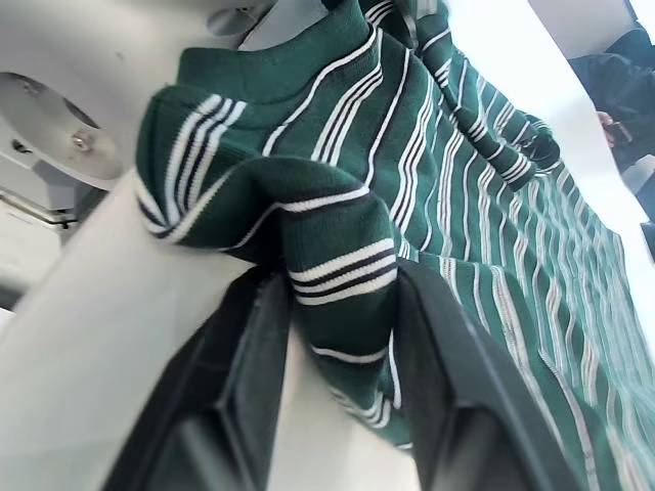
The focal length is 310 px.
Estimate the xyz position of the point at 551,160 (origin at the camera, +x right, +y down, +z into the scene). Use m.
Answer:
(0.209, -0.094, 0.293)

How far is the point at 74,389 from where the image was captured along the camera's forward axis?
0.221 feet

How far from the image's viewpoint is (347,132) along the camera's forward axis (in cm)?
13.0

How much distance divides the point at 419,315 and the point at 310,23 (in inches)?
5.17

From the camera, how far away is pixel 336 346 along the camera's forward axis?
0.280 feet

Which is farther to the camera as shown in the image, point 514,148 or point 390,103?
point 514,148

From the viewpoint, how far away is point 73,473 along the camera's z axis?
65mm

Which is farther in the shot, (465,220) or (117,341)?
(465,220)

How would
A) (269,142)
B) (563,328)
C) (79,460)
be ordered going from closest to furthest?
1. (79,460)
2. (269,142)
3. (563,328)

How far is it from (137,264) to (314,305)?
0.151 ft

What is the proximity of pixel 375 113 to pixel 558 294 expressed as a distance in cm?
18.8

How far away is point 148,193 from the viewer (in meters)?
0.079

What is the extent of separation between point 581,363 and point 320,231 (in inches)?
8.58

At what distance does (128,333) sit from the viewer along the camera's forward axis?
0.076 m

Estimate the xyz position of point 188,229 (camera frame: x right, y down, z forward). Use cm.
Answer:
(-3.7, -0.8, 8.3)

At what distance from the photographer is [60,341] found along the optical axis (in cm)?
7.0

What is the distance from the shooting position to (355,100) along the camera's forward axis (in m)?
0.137

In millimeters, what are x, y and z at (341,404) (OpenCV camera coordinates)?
(4, 48, 103)

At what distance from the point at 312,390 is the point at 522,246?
7.66 inches

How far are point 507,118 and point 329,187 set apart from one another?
0.828 feet

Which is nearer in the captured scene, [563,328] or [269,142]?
[269,142]

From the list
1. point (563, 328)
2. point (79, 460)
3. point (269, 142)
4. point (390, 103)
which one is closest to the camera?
point (79, 460)

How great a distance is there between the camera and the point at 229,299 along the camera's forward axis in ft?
0.235
